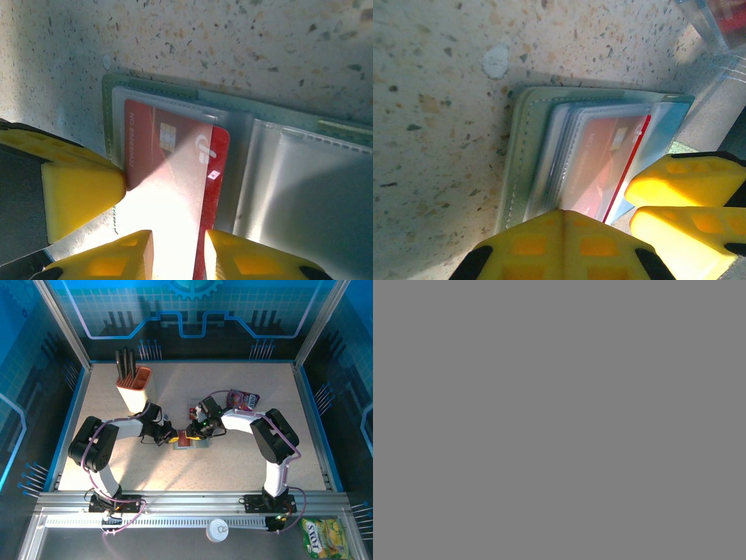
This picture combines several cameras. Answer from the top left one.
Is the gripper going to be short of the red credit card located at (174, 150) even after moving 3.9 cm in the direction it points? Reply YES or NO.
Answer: NO
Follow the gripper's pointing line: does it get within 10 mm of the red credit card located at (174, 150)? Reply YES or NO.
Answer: NO
